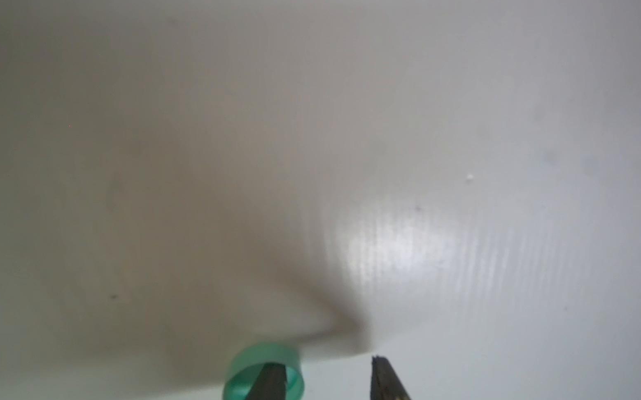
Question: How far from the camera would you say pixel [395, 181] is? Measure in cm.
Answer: ~8.1cm

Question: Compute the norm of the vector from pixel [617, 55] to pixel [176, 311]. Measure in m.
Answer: ~0.148m

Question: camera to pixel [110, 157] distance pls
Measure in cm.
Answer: ~6.7cm

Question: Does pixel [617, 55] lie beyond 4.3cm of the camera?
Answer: yes

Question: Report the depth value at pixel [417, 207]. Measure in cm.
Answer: ~8.5cm

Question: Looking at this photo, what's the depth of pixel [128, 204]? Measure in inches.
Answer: ~2.8in

